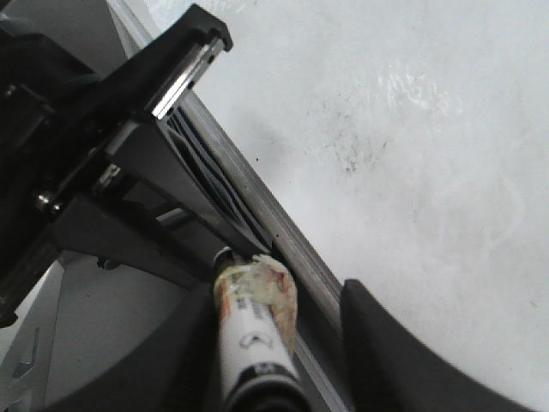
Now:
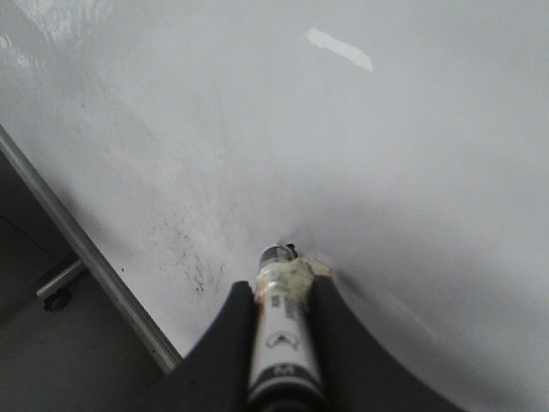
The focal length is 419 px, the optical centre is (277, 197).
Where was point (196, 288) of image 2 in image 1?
[347, 169]
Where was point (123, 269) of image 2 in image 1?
[257, 159]
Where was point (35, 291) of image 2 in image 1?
hidden
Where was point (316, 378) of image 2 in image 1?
on the gripper
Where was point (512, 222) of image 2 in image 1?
out of view
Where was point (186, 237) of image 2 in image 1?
[347, 116]
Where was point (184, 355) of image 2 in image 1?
[311, 240]
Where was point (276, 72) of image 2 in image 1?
out of view
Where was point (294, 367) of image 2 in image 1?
on the gripper
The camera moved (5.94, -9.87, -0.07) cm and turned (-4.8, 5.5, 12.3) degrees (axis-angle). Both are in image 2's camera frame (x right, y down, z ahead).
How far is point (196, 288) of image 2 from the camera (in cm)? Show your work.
In image 1: (347, 169)
Lens distortion: small
With the camera's turn undone = (347, 169) rotated by (4.8, -5.5, -12.3) degrees = (296, 124)
Disparity in y = 124 - 288 = -164 px
Pixels from centre = 124 - 197 = -73 px
Depth = (focal length * move down - pixels from centre * move ahead) / disparity = (419 * (-9.87) - (-73) * (-0.07)) / (-164) = (-4135.53 - 5.11) / (-164) = -4140.64 / (-164) = 25.2 cm
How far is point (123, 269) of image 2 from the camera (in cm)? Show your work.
In image 1: (257, 159)
Lens distortion: small
With the camera's turn undone = (257, 159) rotated by (4.8, -5.5, -12.3) degrees = (205, 133)
Disparity in y = 133 - 269 = -136 px
Pixels from centre = 133 - 197 = -64 px
Depth = (focal length * move down - pixels from centre * move ahead) / disparity = (419 * (-9.87) - (-64) * (-0.07)) / (-136) = (-4135.53 - 4.48) / (-136) = -4140.01 / (-136) = 30.4 cm
